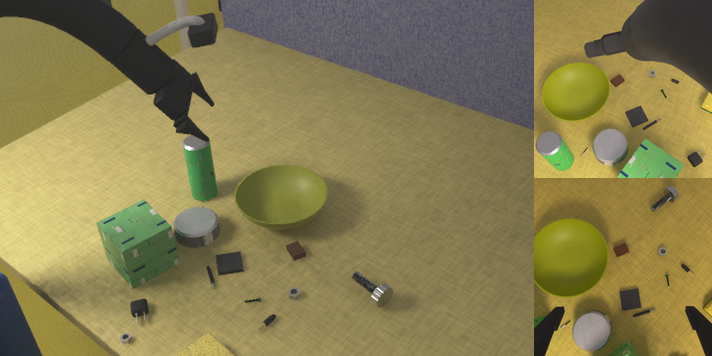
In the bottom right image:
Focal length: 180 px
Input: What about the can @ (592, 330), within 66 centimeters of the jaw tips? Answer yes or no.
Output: yes
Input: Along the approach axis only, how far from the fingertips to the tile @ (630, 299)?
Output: Estimated 228 millimeters.
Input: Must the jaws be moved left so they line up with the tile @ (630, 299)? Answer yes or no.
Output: no
